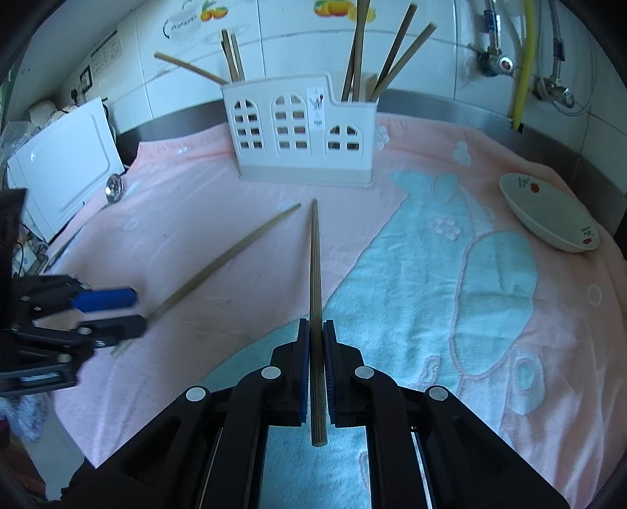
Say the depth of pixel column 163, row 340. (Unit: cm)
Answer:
Approx. 15.3 cm
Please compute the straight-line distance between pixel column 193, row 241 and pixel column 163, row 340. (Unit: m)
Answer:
Approx. 0.115 m
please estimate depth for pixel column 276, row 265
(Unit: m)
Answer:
Approx. 0.200 m
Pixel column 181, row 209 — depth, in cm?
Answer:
Approx. 28.2 cm
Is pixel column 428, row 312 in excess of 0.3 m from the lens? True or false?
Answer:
False
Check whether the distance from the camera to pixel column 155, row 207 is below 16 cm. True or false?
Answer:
False
